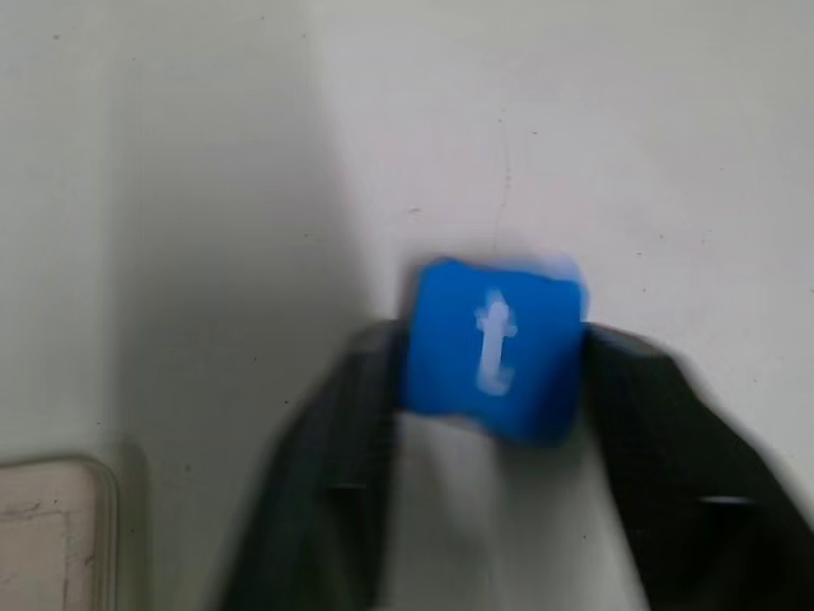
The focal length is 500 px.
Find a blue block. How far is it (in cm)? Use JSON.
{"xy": [495, 348], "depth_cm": 9.4}
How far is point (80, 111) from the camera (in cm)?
12.1
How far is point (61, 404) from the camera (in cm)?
9.8
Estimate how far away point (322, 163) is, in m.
0.12
